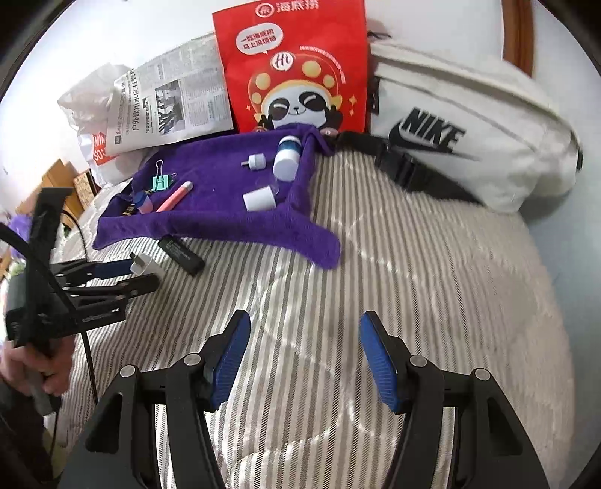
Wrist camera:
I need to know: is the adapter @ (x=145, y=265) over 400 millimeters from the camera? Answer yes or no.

no

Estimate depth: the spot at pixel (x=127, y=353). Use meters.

Its depth is about 0.167 meters.

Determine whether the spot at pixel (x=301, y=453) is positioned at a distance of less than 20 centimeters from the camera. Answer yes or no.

yes

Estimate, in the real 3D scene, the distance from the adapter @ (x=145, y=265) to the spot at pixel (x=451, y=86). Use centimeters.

Just about 41.2 centimeters.

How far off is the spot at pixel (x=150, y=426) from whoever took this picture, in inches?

About 2.0 inches.

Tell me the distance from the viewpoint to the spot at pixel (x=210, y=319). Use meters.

Looks like 0.189 meters.

